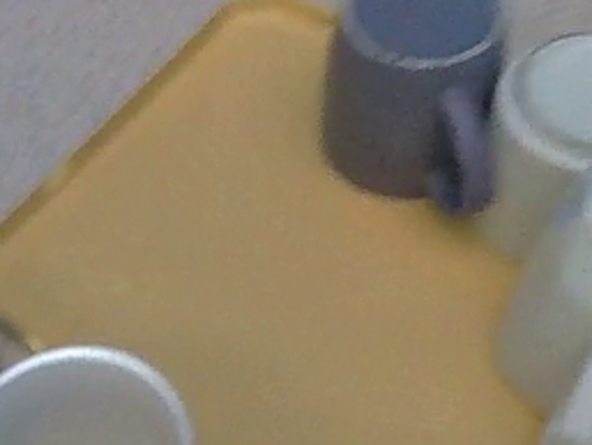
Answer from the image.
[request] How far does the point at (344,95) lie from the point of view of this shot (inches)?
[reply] 17.9in.
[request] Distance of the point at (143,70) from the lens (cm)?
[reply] 54.6cm.
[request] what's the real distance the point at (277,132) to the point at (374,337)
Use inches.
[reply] 5.4in.
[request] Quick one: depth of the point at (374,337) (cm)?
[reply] 43.6cm.
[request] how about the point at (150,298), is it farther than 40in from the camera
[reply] No.
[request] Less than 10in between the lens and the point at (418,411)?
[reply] No.
